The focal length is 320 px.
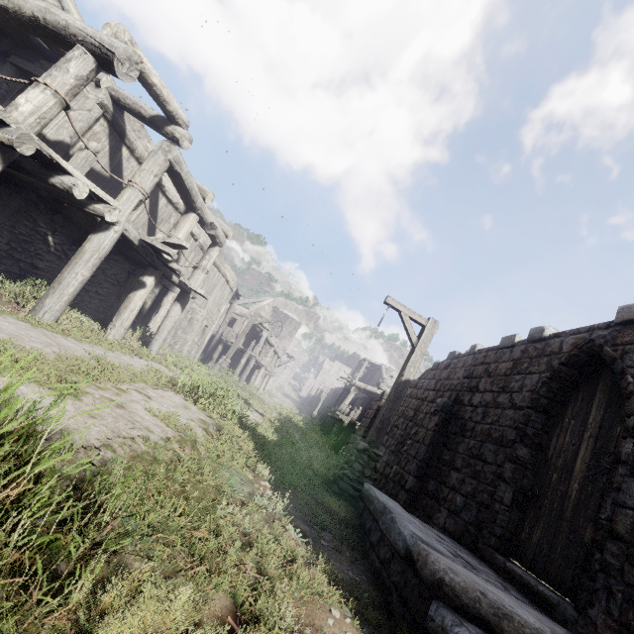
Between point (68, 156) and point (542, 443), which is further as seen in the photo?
point (68, 156)

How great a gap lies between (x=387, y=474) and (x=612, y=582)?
23.2 feet

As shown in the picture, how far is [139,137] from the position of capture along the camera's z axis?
9.16 metres

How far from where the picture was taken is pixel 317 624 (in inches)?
100

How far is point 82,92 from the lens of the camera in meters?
7.56

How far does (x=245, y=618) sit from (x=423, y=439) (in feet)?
25.8

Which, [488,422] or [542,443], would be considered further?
[488,422]

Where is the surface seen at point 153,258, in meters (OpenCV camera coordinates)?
(-4.35, -1.56, 8.41)

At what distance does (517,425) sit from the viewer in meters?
6.50

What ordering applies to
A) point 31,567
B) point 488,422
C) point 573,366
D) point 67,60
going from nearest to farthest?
point 31,567 < point 67,60 < point 573,366 < point 488,422

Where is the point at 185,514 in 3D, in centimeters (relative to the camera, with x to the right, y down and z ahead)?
(-102, 154, 247)

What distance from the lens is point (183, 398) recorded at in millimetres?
6383

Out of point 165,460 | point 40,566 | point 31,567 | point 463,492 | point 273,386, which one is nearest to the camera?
point 40,566

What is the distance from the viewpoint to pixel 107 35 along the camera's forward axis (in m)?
5.44

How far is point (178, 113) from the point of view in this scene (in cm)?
748

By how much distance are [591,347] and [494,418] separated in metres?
2.46

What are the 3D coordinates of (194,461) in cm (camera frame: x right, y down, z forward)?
(-139, 164, 360)

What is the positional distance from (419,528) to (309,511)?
1.57 m

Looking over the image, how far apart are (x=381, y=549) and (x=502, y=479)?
10.7 feet

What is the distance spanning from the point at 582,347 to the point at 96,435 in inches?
300

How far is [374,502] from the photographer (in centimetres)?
508

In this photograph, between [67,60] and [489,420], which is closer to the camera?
[67,60]

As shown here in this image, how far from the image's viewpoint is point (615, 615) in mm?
3588
